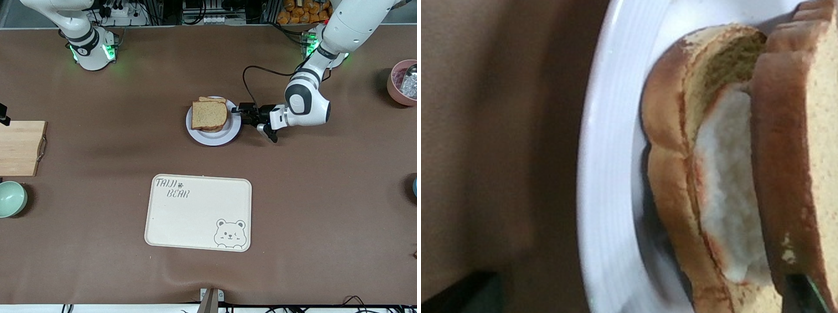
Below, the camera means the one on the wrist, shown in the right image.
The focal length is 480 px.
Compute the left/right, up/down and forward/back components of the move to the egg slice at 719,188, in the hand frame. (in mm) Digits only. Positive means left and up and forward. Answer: [-29, 33, 27]
